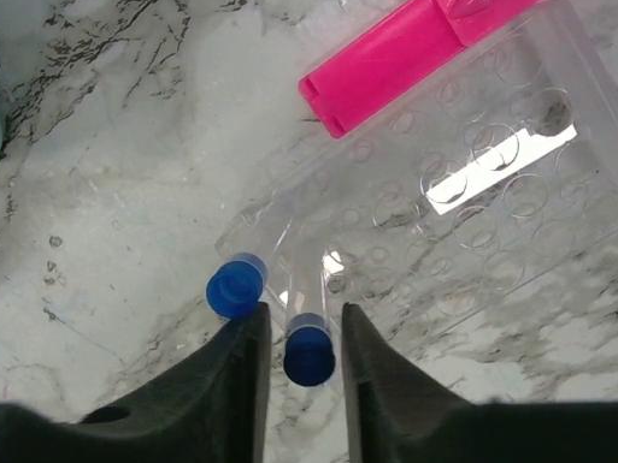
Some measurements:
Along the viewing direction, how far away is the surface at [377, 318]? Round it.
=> 9 inches
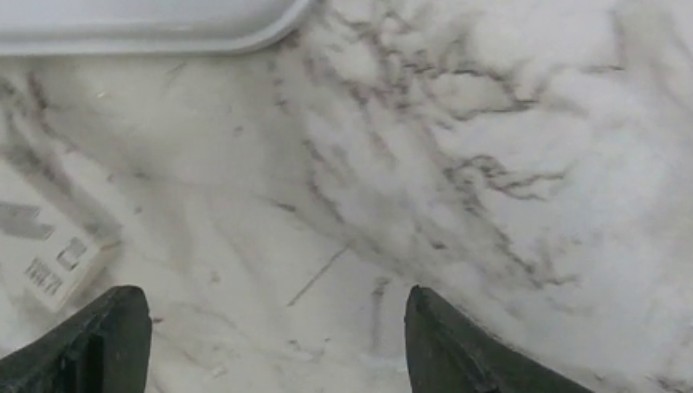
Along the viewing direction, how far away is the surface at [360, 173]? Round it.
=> 9 inches
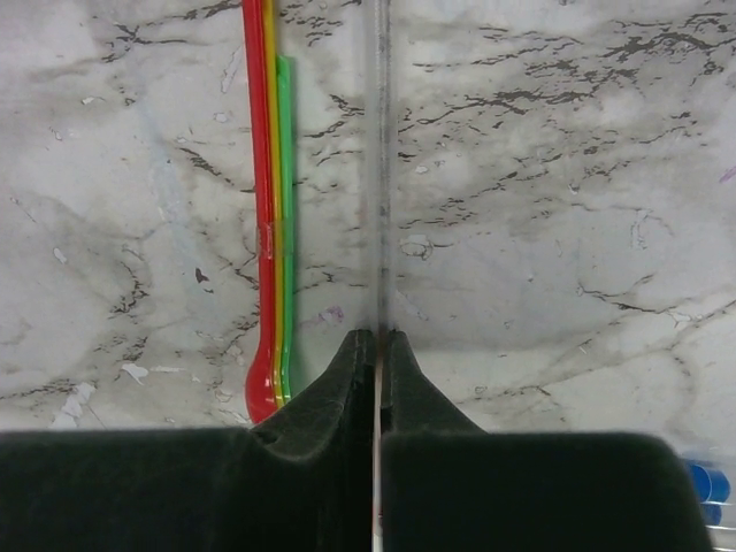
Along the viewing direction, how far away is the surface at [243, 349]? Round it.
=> 6 inches
